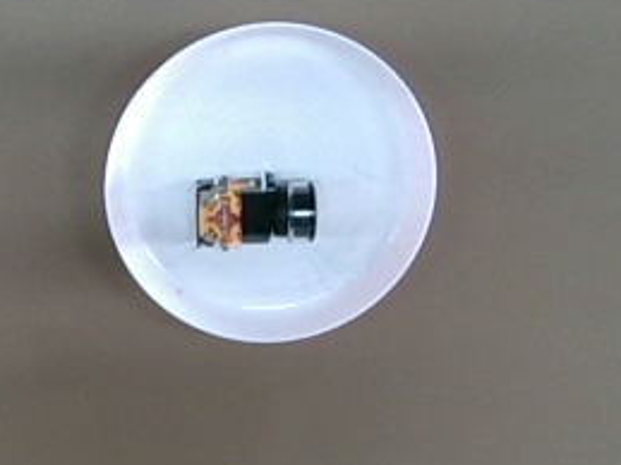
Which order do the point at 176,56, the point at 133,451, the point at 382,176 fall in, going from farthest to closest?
the point at 133,451 → the point at 382,176 → the point at 176,56

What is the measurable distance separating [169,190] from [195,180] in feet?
0.05

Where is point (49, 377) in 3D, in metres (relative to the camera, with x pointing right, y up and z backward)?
(-0.159, -0.088, -0.550)

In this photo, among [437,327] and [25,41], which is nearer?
[25,41]

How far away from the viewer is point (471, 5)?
522mm

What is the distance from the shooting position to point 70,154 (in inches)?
20.15

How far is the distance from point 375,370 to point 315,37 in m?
0.21

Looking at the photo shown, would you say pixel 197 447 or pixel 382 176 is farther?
pixel 197 447

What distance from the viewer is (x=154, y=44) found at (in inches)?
19.72

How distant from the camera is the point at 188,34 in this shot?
502 millimetres

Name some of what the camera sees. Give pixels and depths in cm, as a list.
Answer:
- orange switch (245, 216): 50.4 cm

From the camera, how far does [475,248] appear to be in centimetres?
56.7

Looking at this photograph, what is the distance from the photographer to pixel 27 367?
546 mm

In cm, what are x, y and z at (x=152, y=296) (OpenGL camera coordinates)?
(-9.1, -3.6, -52.6)

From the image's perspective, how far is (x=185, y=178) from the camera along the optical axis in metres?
0.52

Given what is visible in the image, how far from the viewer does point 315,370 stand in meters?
0.57

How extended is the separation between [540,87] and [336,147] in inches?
4.73

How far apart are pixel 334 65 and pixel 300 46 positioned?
0.85 inches
